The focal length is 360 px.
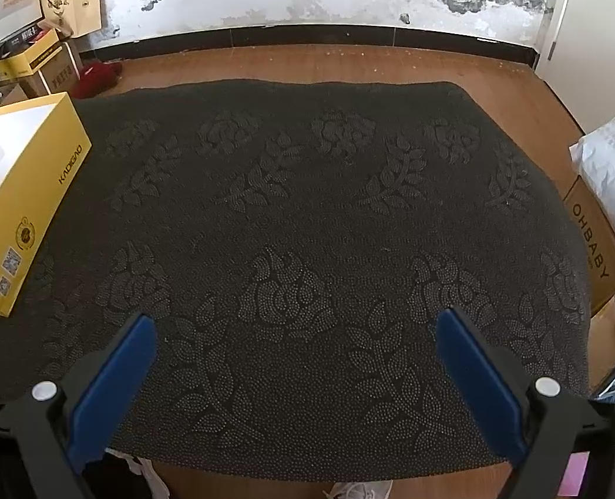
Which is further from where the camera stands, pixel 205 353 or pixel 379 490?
pixel 379 490

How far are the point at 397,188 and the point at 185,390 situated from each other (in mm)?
324

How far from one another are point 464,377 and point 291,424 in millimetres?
226

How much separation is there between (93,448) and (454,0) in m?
1.858

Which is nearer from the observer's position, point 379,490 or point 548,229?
point 548,229

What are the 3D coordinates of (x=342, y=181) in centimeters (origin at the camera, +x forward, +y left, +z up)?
(43.2, -4.2, 8.2)

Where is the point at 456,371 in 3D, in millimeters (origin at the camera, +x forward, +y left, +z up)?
(99, -45, -38)

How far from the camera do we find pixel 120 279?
0.357m

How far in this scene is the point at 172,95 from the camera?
0.550 metres

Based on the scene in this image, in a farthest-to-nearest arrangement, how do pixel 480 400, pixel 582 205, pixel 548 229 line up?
pixel 582 205
pixel 548 229
pixel 480 400

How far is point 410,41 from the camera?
1.476 metres

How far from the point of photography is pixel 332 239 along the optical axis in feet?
1.264

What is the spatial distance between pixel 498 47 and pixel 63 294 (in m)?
1.986

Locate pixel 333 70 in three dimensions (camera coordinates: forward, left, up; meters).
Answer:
(1.389, -0.115, 0.750)

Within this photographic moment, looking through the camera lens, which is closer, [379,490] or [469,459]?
[469,459]

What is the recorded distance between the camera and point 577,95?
118.9 centimetres

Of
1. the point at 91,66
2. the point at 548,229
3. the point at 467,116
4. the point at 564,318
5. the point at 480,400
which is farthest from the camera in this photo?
the point at 91,66

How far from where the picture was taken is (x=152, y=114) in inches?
20.59

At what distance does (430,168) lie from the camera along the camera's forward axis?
0.445 meters

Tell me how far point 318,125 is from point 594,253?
2.516 ft

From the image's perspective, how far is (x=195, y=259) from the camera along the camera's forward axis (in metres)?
0.372

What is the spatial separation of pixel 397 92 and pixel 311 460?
1.762 feet

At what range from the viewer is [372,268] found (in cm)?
36.6
